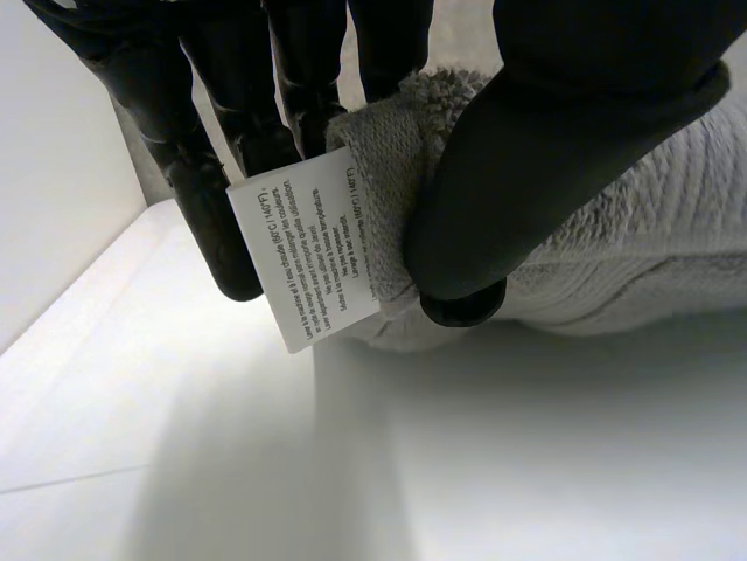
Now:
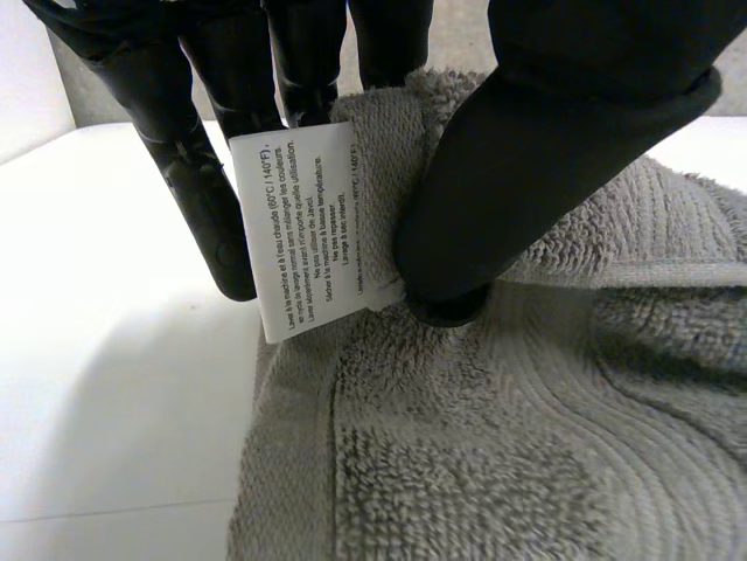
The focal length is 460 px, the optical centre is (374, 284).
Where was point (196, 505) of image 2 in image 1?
[307, 457]
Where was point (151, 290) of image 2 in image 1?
[247, 328]
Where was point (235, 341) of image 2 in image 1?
[311, 357]
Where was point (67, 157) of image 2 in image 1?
[154, 234]
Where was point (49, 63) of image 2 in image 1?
[126, 159]
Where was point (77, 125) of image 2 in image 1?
[148, 205]
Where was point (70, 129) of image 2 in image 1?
[143, 209]
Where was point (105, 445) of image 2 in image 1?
[243, 428]
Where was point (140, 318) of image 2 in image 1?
[245, 348]
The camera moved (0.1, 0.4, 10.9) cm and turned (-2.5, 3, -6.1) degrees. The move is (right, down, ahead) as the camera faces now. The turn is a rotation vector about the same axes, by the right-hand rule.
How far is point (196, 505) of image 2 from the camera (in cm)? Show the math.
Same point in image 1: (307, 457)
Lens distortion: small
Corrected for the turn = (307, 457) rotated by (2.5, -3, 6.1) degrees = (266, 427)
Shift in y = 427 - 505 = -78 px
Pixels from centre = 427 - 284 = 143 px
Depth = (focal length · move down - pixels from centre · move ahead) / shift = (460 · 0.4 - 143 · 10.9) / (-78) = (184 - 1558.7) / (-78) = -1374.7 / (-78) = 17.6 cm
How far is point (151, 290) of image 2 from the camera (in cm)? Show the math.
Same point in image 1: (247, 328)
Lens distortion: small
Corrected for the turn = (247, 328) rotated by (2.5, -3, 6.1) degrees = (218, 293)
Shift in x = 218 - 151 = 67 px
Pixels from centre = 218 - 374 = -156 px
Depth = (focal length · move right - pixels from centre · move ahead) / shift = (460 · 0.1 - (-156) · 10.9) / 67 = (46 - (-1700.4)) / 67 = 1746.4 / 67 = 26.1 cm
